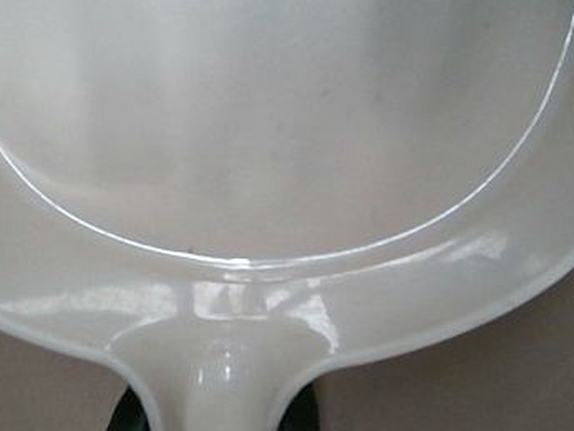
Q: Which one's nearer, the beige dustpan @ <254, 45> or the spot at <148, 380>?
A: The spot at <148, 380>.
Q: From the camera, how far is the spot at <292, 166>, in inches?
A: 7.4 inches.
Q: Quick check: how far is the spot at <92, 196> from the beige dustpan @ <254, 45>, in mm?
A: 66 millimetres.
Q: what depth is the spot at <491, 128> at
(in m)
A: 0.186 metres.
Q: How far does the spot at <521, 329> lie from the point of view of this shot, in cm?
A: 20.0 centimetres.
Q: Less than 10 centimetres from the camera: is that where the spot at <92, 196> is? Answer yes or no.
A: No.
